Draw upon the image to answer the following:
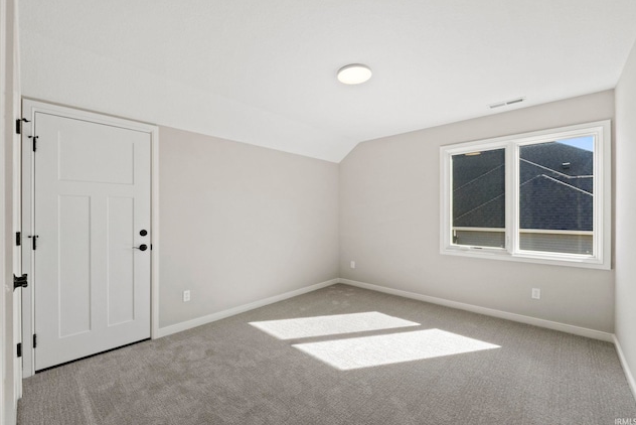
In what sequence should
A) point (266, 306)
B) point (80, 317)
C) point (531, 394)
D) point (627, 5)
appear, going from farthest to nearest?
point (266, 306), point (80, 317), point (531, 394), point (627, 5)

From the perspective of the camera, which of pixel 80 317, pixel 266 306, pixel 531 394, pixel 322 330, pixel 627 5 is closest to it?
pixel 627 5

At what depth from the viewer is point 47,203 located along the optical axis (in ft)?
8.05

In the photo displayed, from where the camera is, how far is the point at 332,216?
209 inches

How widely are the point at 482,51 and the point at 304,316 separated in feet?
10.8

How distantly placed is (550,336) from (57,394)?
175 inches

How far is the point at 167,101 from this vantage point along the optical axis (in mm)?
2908

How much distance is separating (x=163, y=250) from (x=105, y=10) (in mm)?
2154

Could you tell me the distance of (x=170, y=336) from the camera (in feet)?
10.2

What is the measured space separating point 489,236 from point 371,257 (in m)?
1.78

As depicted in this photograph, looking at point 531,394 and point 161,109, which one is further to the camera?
point 161,109

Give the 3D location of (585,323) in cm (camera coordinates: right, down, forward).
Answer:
(282, 118, 310)

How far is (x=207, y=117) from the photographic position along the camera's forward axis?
129 inches

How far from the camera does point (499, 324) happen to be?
11.2 ft

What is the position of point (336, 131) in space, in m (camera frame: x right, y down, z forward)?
(0.29, -1.25, 4.52)

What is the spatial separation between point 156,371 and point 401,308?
293 centimetres

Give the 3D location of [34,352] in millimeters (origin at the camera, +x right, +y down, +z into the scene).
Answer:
(-2311, 1145, 2374)

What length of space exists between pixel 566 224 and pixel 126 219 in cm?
471

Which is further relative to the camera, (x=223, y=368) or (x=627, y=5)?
(x=223, y=368)

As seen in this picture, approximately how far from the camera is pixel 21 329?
2.30 metres

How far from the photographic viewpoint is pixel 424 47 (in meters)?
2.23

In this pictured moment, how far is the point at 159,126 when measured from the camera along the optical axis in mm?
3103
